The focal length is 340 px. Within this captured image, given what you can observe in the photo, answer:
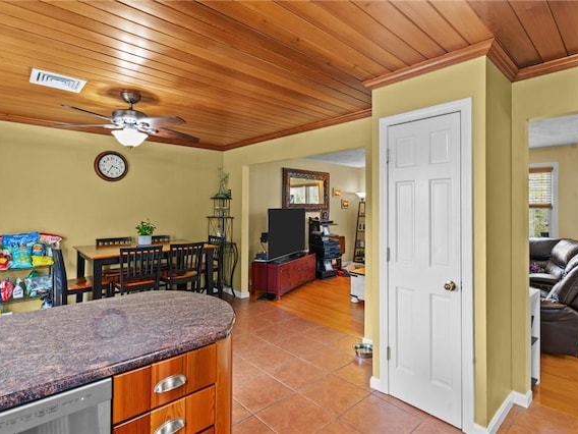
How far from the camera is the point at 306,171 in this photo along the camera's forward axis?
6944mm

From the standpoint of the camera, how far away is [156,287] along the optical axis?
12.4 ft

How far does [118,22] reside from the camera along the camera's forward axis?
182 cm

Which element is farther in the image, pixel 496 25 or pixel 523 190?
pixel 523 190

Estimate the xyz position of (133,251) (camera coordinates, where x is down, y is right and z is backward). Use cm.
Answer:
(36, -162, -352)

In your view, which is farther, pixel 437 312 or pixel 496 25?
pixel 437 312

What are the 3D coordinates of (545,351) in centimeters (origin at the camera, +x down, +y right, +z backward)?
(135, 257, -336)

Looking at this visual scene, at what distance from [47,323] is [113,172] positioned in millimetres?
3510

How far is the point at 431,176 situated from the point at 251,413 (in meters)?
2.05

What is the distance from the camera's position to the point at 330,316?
14.6 ft

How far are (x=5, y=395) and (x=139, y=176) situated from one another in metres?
4.20

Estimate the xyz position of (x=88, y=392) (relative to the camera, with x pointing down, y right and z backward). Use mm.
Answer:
(532, -609, -1024)

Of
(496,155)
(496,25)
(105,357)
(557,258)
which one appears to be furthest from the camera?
(557,258)

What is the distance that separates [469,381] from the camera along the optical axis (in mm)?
2100

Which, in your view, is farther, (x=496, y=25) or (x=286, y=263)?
(x=286, y=263)

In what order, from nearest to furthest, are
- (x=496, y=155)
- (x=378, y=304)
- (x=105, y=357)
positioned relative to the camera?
1. (x=105, y=357)
2. (x=496, y=155)
3. (x=378, y=304)

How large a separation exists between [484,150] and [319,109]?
69.4 inches

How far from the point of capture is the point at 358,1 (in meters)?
1.59

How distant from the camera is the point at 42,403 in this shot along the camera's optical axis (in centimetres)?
95

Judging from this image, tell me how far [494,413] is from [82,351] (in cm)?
241

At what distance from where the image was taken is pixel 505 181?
2304mm

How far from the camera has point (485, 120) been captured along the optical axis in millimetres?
2037

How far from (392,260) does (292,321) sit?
2.13 metres
